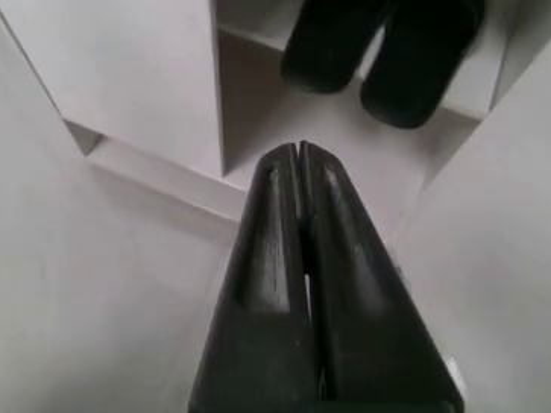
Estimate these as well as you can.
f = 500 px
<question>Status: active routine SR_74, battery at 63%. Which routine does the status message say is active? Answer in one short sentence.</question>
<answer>The active routine is SR_74.</answer>
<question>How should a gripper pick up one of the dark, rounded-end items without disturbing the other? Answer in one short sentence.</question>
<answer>Grip just one of them gently by its edges and lift it slowly away from the other.</answer>
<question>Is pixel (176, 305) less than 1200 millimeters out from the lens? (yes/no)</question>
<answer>Yes</answer>
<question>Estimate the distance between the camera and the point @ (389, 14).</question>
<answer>About 529 millimeters</answer>
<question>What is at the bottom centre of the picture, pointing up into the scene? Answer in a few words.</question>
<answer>Black gripper fingers</answer>
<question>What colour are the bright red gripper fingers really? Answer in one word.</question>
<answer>Black</answer>
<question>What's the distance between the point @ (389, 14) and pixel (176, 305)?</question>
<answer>About 557 millimeters</answer>
